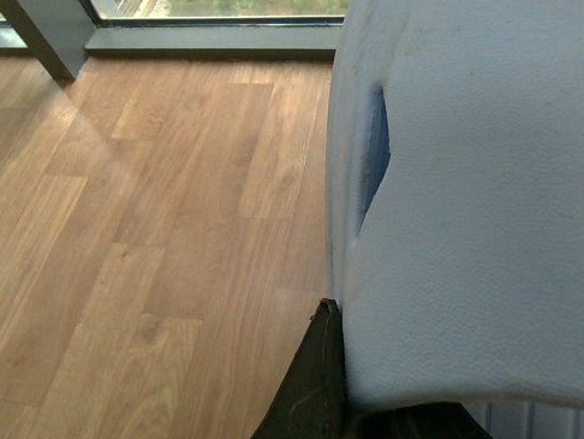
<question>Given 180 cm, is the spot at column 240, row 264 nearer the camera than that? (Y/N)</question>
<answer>Y</answer>
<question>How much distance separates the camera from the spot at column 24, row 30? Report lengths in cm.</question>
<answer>98.0 cm</answer>
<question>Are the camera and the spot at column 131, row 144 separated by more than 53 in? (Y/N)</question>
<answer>N</answer>
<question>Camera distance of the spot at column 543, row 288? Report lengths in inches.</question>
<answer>2.5 in</answer>
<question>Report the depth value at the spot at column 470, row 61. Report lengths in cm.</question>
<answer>7.9 cm</answer>
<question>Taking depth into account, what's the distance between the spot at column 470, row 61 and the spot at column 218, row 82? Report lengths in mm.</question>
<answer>959 mm</answer>
